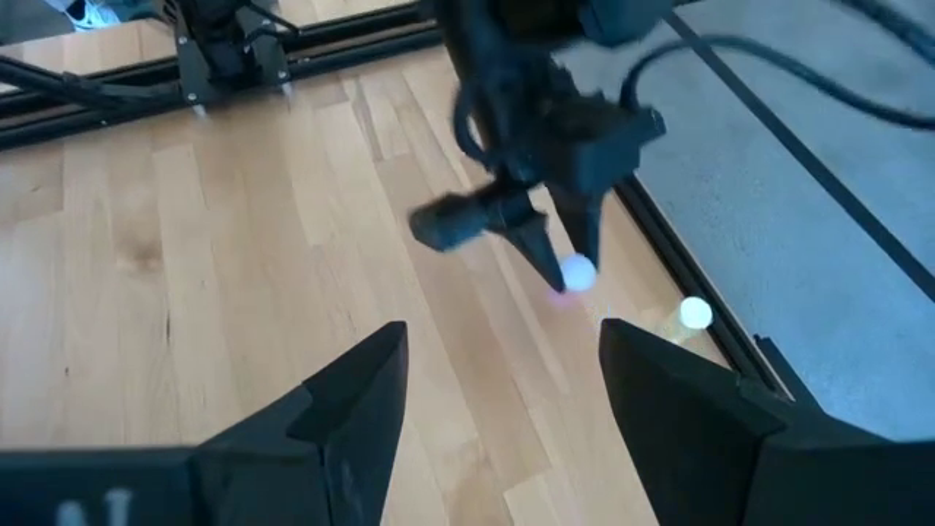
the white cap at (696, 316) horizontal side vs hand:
right
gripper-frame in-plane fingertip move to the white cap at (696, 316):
right 18.5 centimeters; down 13.0 centimeters
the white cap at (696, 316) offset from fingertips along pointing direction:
26.1 centimeters
